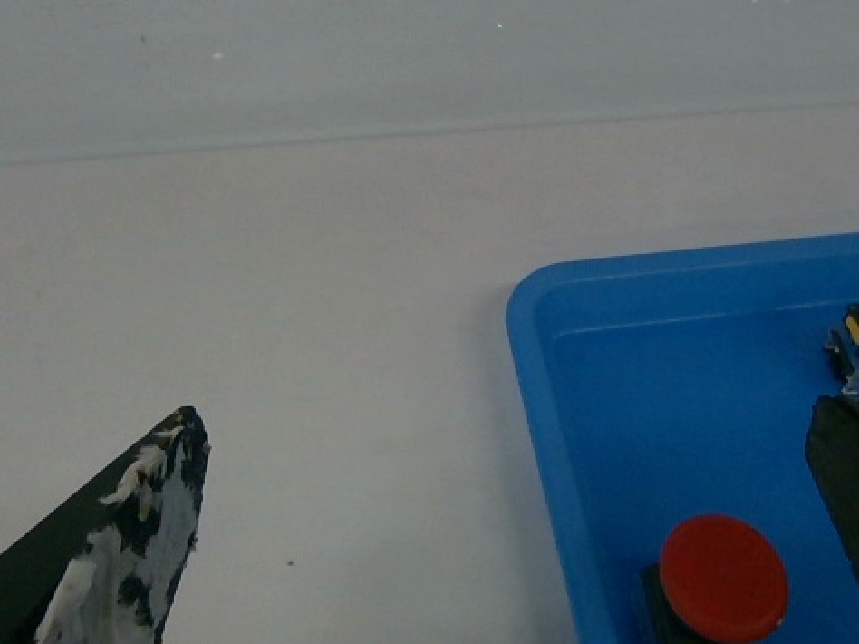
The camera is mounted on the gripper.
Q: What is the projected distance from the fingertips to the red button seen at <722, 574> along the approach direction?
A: 71 millimetres
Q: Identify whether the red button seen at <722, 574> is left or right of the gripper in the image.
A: Right
